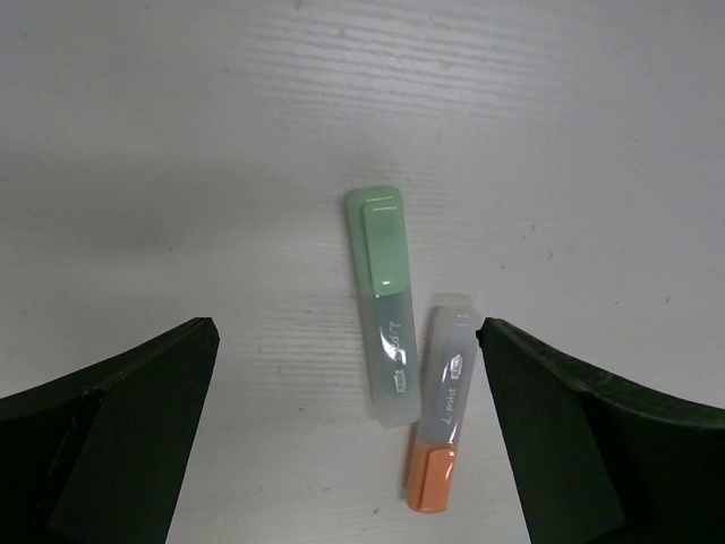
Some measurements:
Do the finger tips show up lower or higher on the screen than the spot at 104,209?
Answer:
Lower
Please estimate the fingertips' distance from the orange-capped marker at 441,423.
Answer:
~10.5 cm
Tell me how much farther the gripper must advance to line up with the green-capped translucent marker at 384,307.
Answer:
~3.2 cm
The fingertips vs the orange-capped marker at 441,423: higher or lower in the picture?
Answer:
Higher
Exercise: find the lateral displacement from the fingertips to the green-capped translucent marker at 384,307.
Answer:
Right by 1.4 cm
